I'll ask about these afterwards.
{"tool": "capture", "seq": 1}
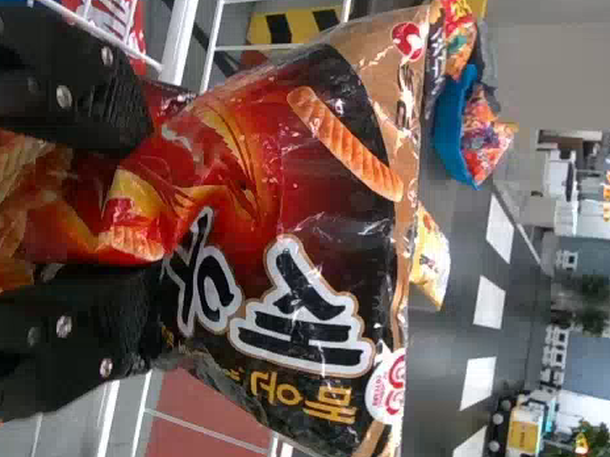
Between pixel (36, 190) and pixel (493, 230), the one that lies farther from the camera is pixel (493, 230).
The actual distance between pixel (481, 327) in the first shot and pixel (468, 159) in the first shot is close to 4.96 m.
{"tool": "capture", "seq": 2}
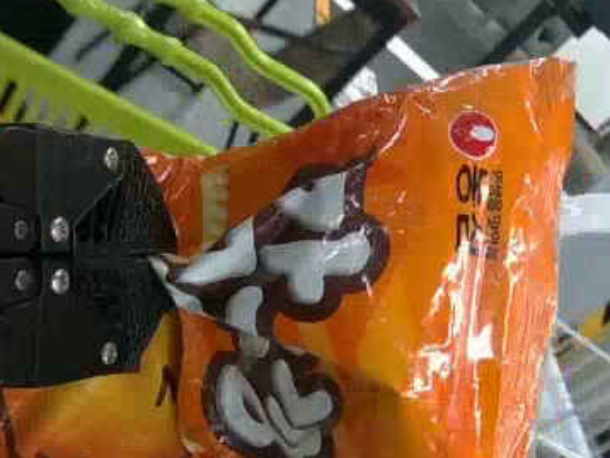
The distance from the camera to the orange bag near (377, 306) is 0.16 m.
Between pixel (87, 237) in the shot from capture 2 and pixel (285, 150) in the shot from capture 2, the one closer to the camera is pixel (87, 237) in the shot from capture 2.
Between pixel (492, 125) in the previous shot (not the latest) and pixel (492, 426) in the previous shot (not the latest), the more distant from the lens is pixel (492, 426) in the previous shot (not the latest).
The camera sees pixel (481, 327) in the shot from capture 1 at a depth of 5.77 m.
